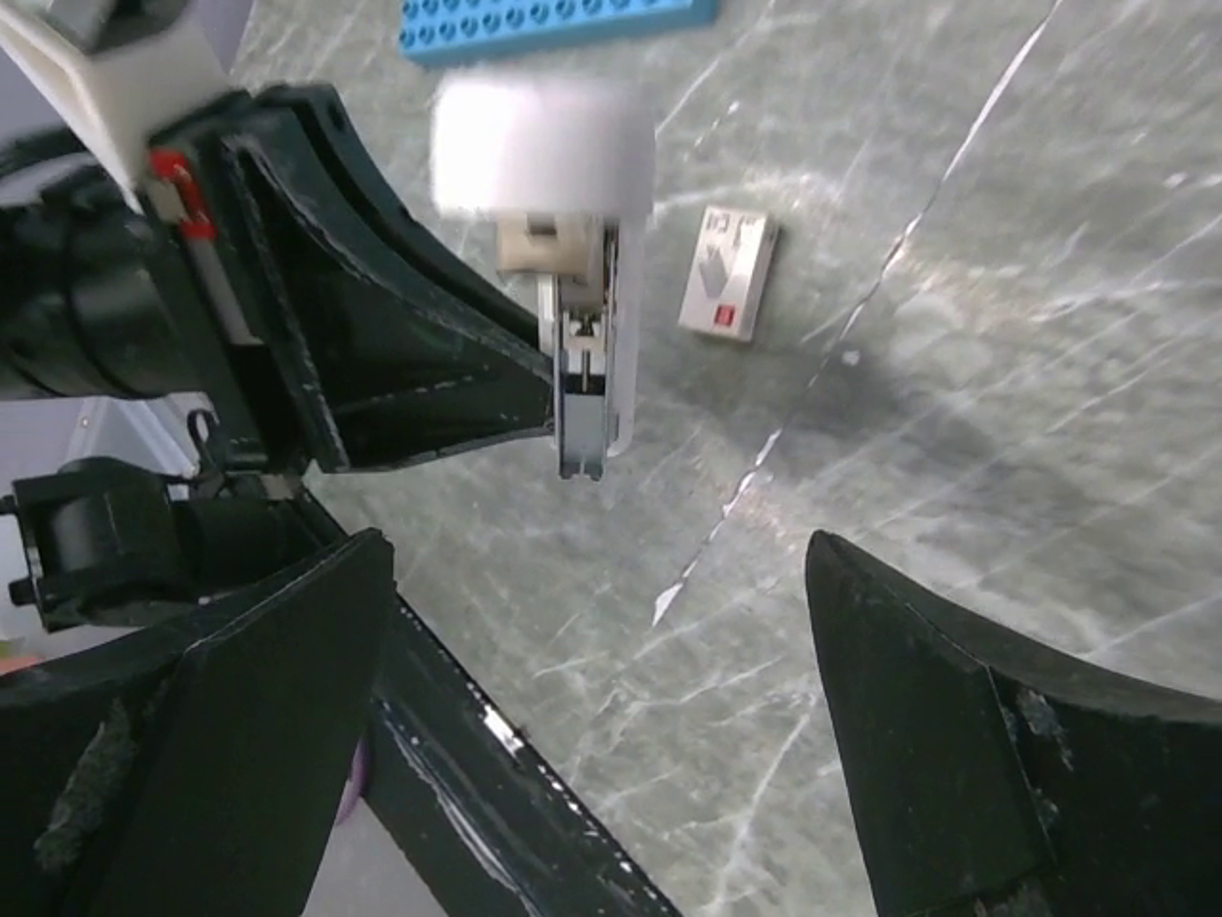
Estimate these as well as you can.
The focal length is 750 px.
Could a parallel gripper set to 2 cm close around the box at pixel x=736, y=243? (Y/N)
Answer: N
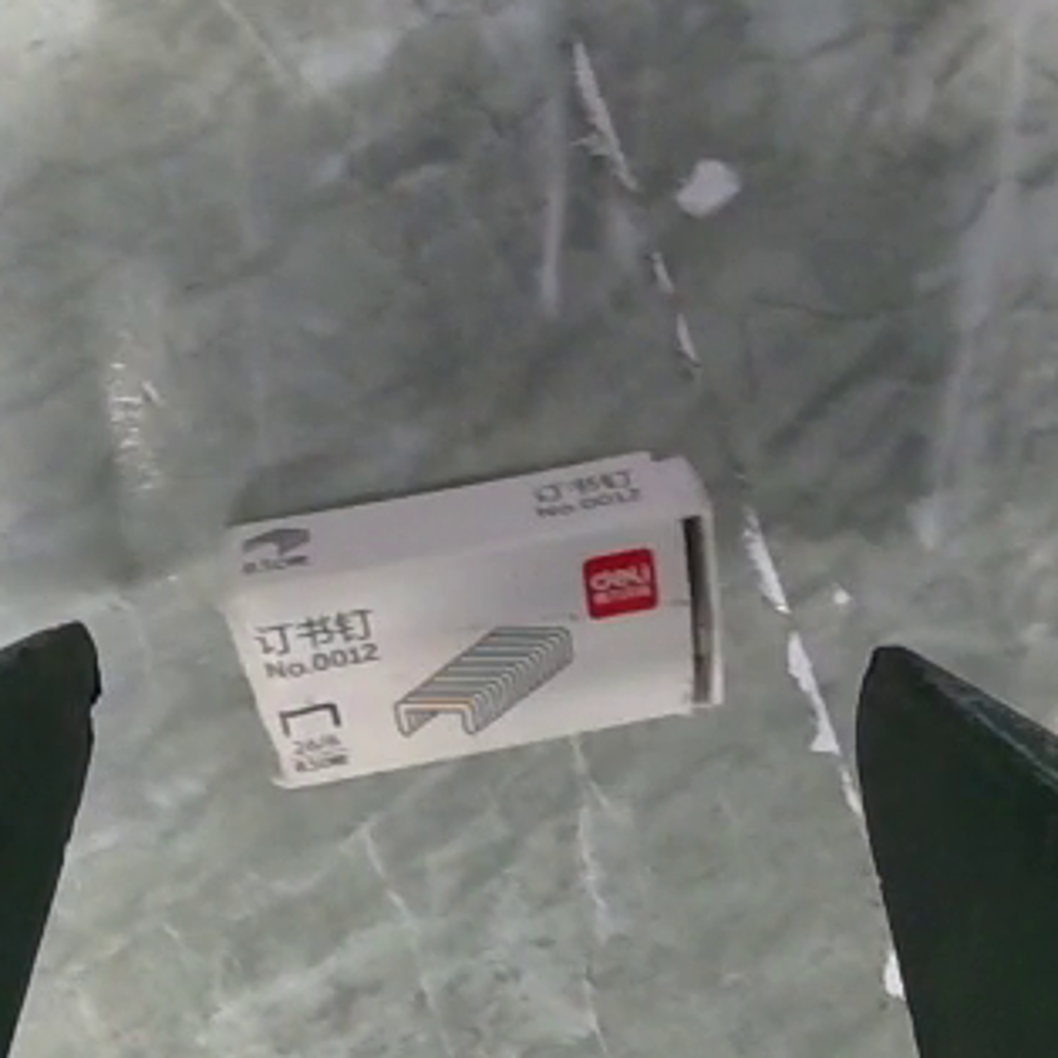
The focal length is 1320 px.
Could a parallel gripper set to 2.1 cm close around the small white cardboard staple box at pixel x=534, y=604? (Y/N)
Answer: N
